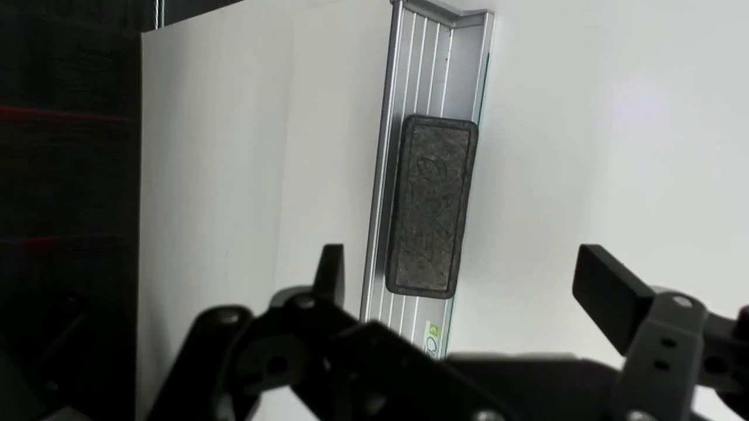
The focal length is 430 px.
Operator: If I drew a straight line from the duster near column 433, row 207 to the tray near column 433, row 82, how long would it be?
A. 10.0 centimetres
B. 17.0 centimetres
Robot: A
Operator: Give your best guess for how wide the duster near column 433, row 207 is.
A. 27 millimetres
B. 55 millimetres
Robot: B
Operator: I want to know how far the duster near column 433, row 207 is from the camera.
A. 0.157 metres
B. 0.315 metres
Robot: B
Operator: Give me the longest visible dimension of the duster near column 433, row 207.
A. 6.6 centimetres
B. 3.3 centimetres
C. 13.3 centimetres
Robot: C
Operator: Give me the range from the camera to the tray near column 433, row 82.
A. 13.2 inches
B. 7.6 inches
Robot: A
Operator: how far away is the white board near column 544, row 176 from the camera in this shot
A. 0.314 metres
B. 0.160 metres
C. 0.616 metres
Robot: A
